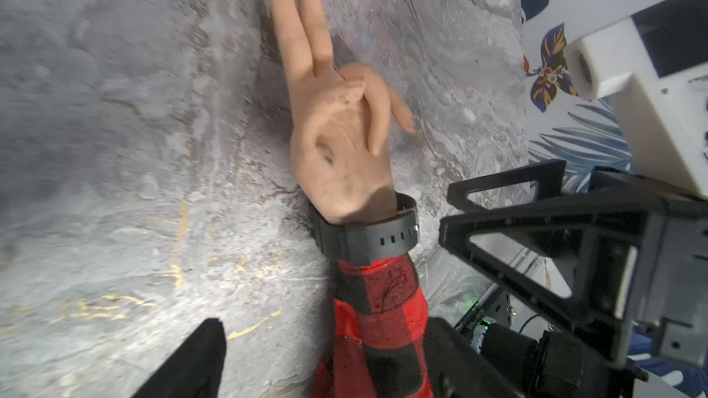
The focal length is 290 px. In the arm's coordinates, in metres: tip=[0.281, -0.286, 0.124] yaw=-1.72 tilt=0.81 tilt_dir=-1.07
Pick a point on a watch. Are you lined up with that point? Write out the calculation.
Watch: at (356, 243)
Spot straight below the gripper: (211, 255)
Gap right in the image ~ 0.073 m
Gap up in the image ~ 0.005 m
Image right, in the arm's axes = (cos(yaw), sin(yaw)) = (cos(-1.72), sin(-1.72)) = (-0.149, -0.989)
Image up, in the arm's axes = (-sin(yaw), cos(yaw)) = (0.989, -0.149)
Move = gap right * image right + gap up * image up = 0.073 * (-0.149, -0.989) + 0.005 * (0.989, -0.149) = (-0.006, -0.073) m
Target = tip + move = (0.281, -0.286) + (-0.006, -0.073) = (0.275, -0.359) m
Length of the move = sqrt((-0.006)**2 + (-0.073)**2) = 0.073 m
Lined up (within 0.02 m)? 0.073 >= 0.02, so no
